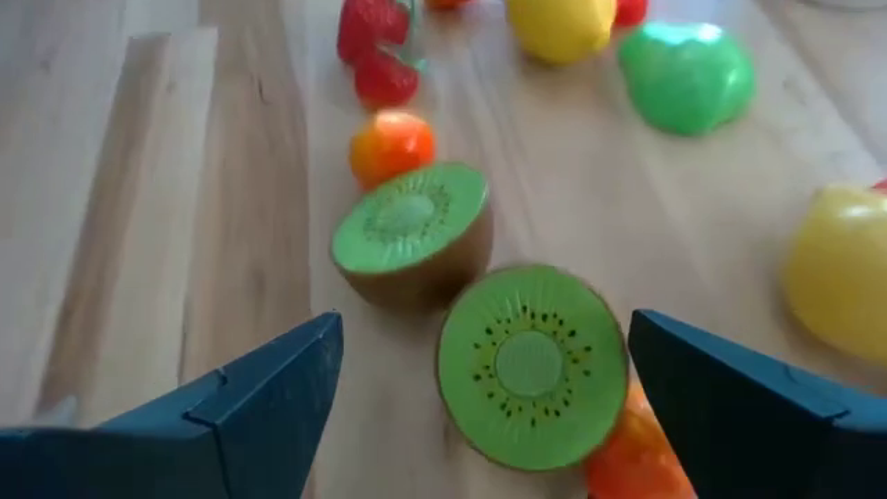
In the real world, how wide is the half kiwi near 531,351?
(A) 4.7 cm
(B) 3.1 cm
A
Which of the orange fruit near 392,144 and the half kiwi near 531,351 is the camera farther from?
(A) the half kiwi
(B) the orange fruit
B
